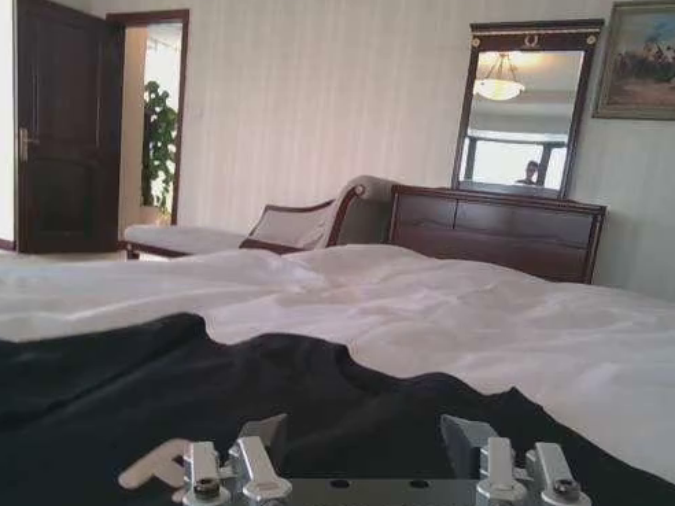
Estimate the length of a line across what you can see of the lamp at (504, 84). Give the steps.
Physical size ~ 22.5 cm
Endpoints: (489, 71), (517, 95)
Size in the image = sqrt((517 - 489)**2 + (95 - 71)**2) = 37 px
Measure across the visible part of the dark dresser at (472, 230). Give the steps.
Physical size ~ 111.1 cm
Endpoints: (392, 221), (598, 244)
Size in the image = sqrt((598 - 392)**2 + (244 - 221)**2) = 207 px
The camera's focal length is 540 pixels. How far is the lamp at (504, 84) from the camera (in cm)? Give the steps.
Distance = focal length * physical size / size in the image = 540 * 22.5 / 37 = 328.4 cm
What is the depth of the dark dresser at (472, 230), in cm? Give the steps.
Distance = focal length * physical size / size in the image = 540 * 111.1 / 207 = 289.8 cm
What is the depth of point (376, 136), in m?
3.63
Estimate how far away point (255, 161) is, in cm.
409.3
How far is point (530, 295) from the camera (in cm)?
104.1
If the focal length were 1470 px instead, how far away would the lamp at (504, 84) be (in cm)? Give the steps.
Distance = focal length * physical size / size in the image = 1470 * 22.5 / 37 = 893.9 cm
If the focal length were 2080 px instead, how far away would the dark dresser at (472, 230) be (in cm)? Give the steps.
Distance = focal length * physical size / size in the image = 2080 * 111.1 / 207 = 1116.4 cm
